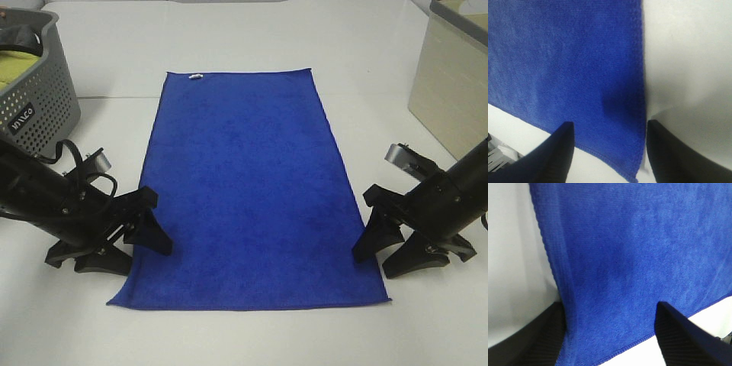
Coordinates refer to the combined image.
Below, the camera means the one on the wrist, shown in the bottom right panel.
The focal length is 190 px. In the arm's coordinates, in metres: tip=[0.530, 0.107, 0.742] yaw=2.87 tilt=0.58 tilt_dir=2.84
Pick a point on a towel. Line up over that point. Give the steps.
Towel: at (632, 259)
Spot straight below the gripper: (593, 300)
Offset right in the image: about 0.038 m
Offset up in the image: about 0.024 m
Image right, in the arm's axes = (cos(yaw), sin(yaw)) = (cos(2.87), sin(2.87)) = (-0.963, 0.268)
Image up, in the arm's axes = (-sin(yaw), cos(yaw)) = (-0.268, -0.963)
Move = offset right * image right + offset up * image up = 0.038 * (-0.963, 0.268) + 0.024 * (-0.268, -0.963) = (-0.043, -0.013) m
Target = tip + move = (0.530, 0.107) + (-0.043, -0.013) = (0.487, 0.094) m
Distance to move = sqrt((-0.043)^2 + (-0.013)^2) = 0.045 m
Lined up to begin with (within 0.02 m)? 0.045 >= 0.02, so no
